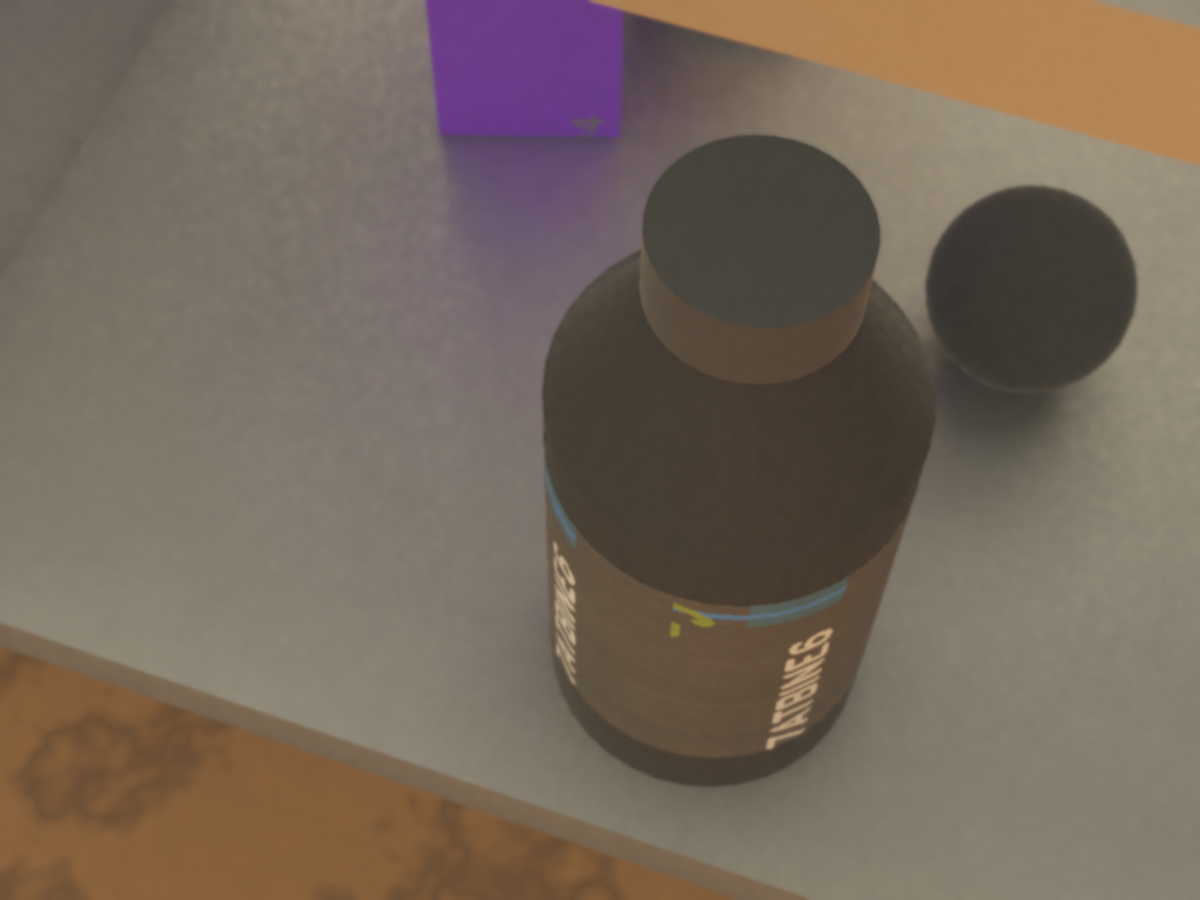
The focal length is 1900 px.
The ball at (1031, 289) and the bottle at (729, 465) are 117 mm apart.
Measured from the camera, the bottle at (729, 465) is 252 mm away.
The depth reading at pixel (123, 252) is 392 mm.
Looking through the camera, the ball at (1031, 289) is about 346 mm away.
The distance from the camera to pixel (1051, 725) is 343 mm.
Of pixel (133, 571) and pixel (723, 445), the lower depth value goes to pixel (723, 445).
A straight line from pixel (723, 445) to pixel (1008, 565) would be 126 mm long.
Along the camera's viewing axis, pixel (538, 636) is 351 mm out.
